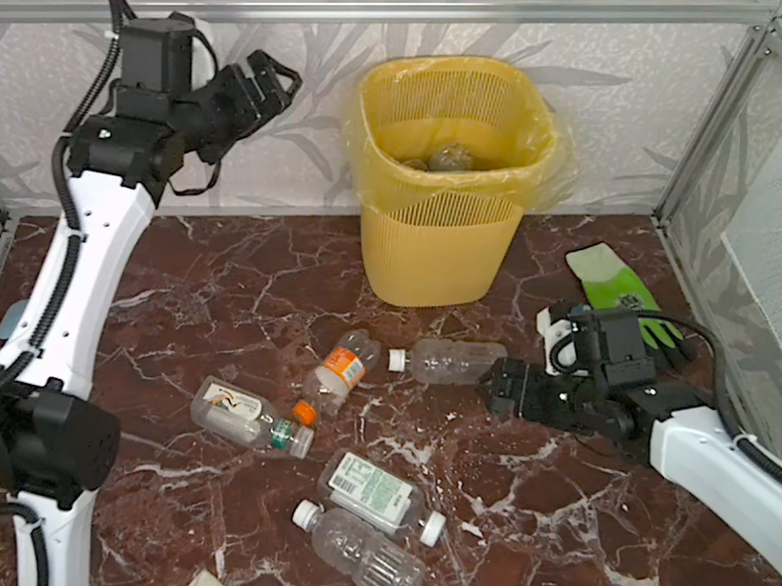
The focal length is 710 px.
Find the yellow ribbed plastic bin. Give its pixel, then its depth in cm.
(451, 149), 107.8 cm
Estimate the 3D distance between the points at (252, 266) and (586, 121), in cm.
59.8
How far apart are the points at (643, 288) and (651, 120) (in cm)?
27.7
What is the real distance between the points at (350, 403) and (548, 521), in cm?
29.7
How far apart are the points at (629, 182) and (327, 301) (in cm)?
58.8
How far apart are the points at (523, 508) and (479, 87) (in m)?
0.60
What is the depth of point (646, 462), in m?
0.63
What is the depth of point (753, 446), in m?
0.54
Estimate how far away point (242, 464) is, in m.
0.94
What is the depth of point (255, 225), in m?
1.24
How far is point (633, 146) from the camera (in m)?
1.20
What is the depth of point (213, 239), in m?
1.21
